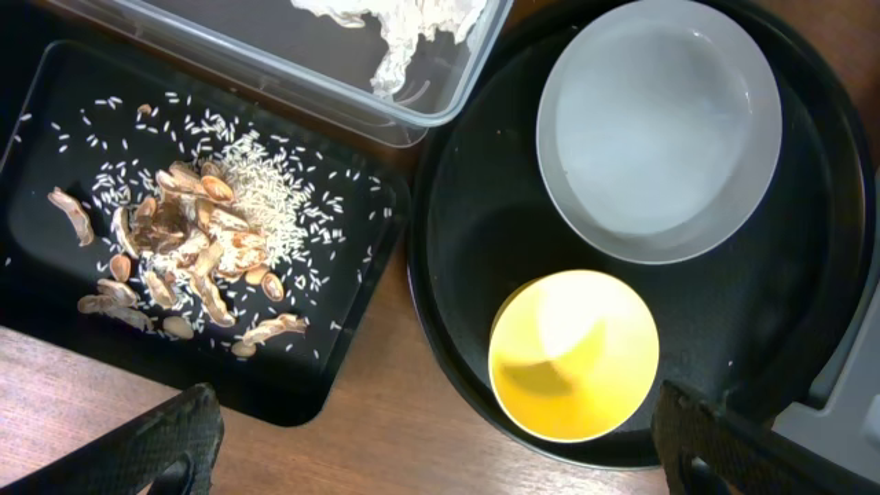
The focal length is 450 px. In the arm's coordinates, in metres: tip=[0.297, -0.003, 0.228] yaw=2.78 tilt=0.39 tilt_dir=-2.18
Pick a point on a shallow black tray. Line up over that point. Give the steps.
Shallow black tray: pixel (272, 385)
Going straight down, the gripper lands at: (408, 270)
Offset right in the image ≈ -0.097 m
Offset up in the image ≈ -0.086 m
Image right, in the arm's axes = (cos(yaw), sin(yaw)) = (cos(2.78), sin(2.78)) = (-0.935, 0.354)
Image up, in the arm's axes = (-sin(yaw), cos(yaw)) = (-0.354, -0.935)
Move = offset right × image right + offset up × image up = -0.097 × (-0.935, 0.354) + (-0.086) × (-0.354, -0.935) = (0.121, 0.046) m
Goal = tip + move = (0.297, -0.003) + (0.121, 0.046) = (0.418, 0.043) m
Length of the move = √(0.121² + 0.046²) = 0.129 m
Lined up before moving (within 0.02 m)? 0.129 ≥ 0.02, so no
